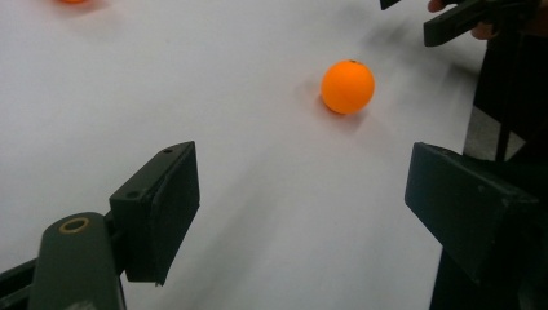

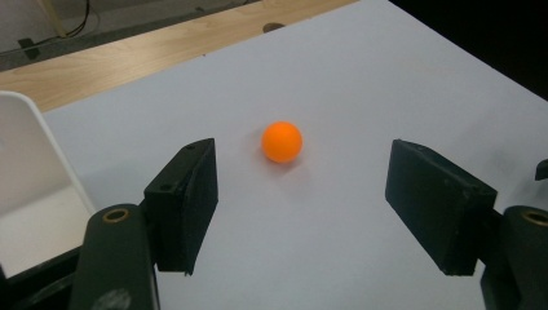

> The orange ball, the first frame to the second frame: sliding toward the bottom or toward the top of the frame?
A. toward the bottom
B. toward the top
A
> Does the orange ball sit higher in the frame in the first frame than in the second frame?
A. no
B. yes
B
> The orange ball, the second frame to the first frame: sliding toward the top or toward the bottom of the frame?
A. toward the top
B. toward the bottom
A
